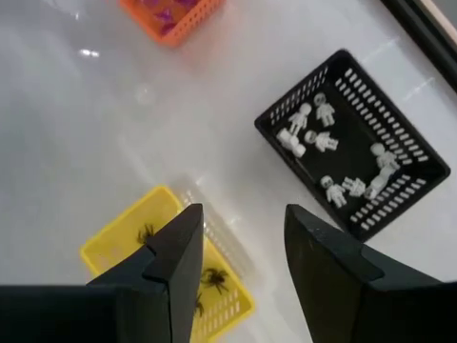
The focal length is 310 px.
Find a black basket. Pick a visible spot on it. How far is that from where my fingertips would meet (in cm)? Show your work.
Where the fingertips would meet: at (251, 223), depth: about 10.9 cm
Black basket: at (351, 143), depth: about 33.8 cm
Ahead = object depth - fingertip depth = 33.8 - 10.9 = 22.9 cm
Right of the fingertips: about 13.2 cm
Down from the fingertips: about -4.8 cm
Straight-line distance = sqrt(ahead^2 + right^2 + down^2) = sqrt(22.9^2 + 13.2^2 + (-4.8)^2) = 26.9 cm
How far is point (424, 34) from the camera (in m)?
0.328
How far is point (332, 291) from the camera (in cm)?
7.3
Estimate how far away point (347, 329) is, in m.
0.067
